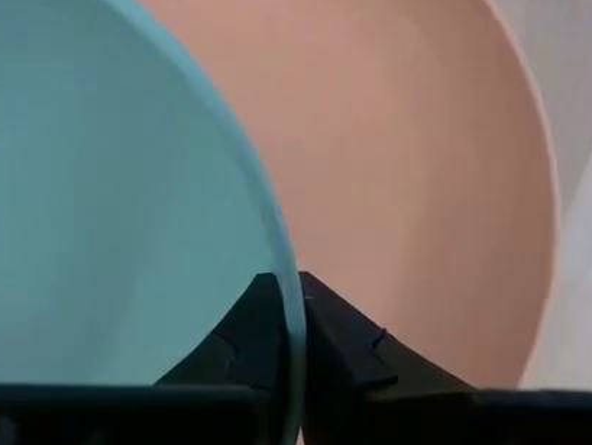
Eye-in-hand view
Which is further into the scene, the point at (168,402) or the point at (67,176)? The point at (67,176).
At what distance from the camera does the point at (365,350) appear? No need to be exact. About 7 centimeters.
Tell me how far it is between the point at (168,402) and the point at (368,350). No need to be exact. About 4 centimeters.
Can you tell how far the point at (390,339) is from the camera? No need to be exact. About 7 centimeters.
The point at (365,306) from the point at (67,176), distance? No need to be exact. About 11 centimeters.
